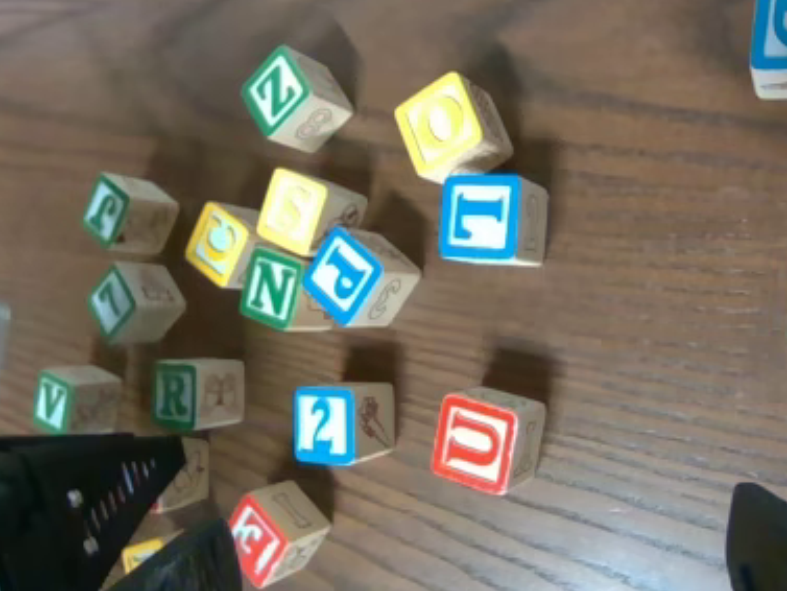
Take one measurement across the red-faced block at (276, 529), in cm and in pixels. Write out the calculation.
True size ≈ 4.0 cm
Endpoints: (256, 490), (297, 570)
Apparent size = sqrt((297 - 256)^2 + (570 - 490)^2) = 90 px
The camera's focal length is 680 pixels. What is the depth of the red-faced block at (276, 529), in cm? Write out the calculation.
Distance = focal length * true size / apparent size = 680 * 4.0 / 90 = 30.2 cm
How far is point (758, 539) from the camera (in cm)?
8.6
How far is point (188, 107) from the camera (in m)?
0.352
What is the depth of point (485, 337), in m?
0.272
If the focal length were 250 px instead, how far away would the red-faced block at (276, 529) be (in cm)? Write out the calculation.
Distance = focal length * true size / apparent size = 250 * 4.0 / 90 = 11.1 cm
